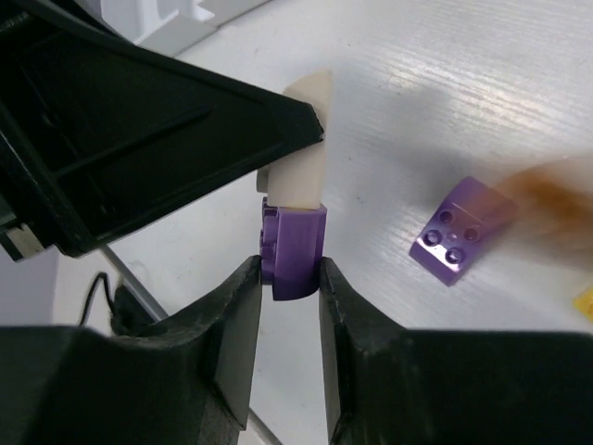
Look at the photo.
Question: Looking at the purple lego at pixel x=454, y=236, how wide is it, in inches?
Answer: The span of the purple lego at pixel x=454, y=236 from edge to edge is 1.2 inches.

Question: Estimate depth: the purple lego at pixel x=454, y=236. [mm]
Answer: The depth of the purple lego at pixel x=454, y=236 is 205 millimeters.

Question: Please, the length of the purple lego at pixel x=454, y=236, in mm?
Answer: The true length of the purple lego at pixel x=454, y=236, not its pixel size, is 59 millimeters.

